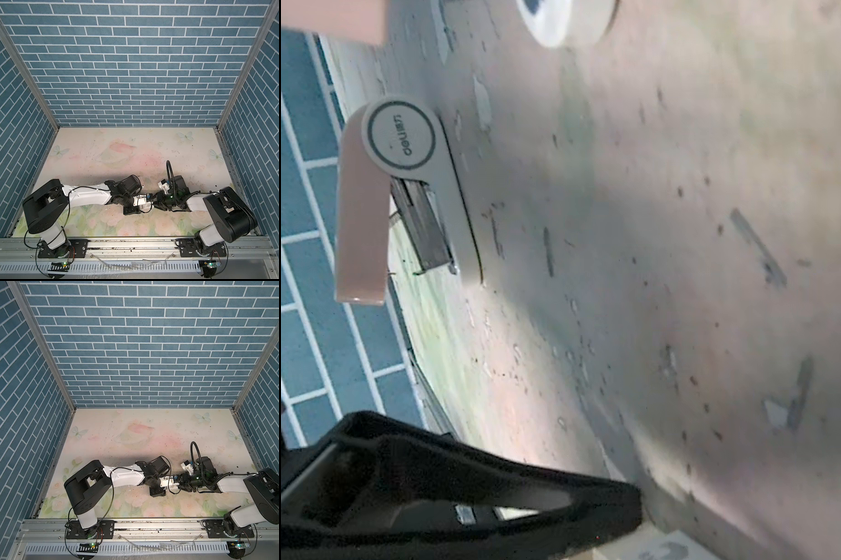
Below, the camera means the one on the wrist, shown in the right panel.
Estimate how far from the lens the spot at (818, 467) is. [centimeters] About 7.4 cm
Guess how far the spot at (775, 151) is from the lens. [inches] About 2.7 in
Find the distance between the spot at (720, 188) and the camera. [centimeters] About 8.1 cm
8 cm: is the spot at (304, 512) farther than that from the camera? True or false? True
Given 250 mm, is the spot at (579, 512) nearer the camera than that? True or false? True
